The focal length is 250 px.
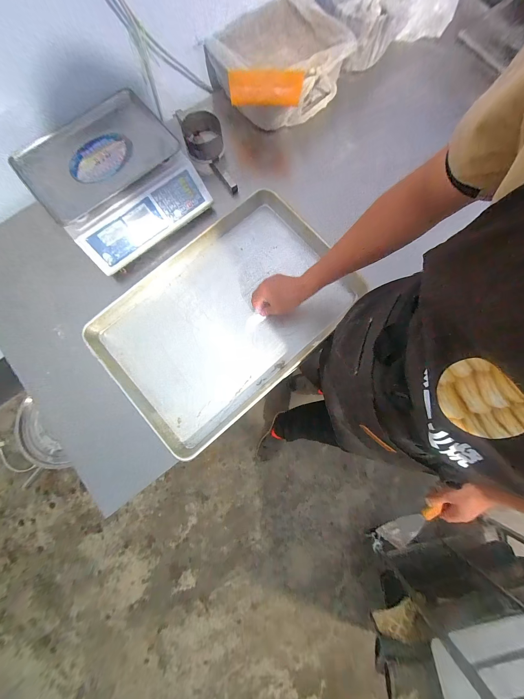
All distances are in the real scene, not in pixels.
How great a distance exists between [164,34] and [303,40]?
0.37 metres

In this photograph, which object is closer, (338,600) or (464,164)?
(464,164)

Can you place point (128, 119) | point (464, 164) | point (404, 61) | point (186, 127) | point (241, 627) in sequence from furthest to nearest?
1. point (241, 627)
2. point (404, 61)
3. point (186, 127)
4. point (128, 119)
5. point (464, 164)

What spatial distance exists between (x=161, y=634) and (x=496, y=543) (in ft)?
5.41

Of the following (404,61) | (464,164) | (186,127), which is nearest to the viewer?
(464,164)

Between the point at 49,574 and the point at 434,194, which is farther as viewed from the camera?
the point at 49,574

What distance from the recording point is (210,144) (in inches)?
26.19

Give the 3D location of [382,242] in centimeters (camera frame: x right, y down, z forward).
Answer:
(21.8, -19.4, 44.8)

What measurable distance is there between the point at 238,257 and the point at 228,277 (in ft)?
0.20

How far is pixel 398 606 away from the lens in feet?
3.18

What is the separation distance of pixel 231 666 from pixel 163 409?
4.788ft

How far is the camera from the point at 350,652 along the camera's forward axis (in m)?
1.12

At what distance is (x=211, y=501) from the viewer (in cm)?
128.0

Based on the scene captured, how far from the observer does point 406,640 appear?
2.965ft

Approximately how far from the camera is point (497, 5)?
81.7cm

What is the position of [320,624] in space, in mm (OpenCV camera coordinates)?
(280, 1318, 1186)

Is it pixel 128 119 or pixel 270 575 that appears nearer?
pixel 128 119

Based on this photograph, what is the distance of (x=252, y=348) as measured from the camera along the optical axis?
0.63 metres

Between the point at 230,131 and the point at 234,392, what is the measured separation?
72.2cm

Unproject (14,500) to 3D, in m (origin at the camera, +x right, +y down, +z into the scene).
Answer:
(-1.294, 0.786, 1.293)

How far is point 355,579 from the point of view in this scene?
119.9 cm

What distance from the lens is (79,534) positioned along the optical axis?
124.7 centimetres

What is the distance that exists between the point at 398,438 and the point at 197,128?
0.91 metres
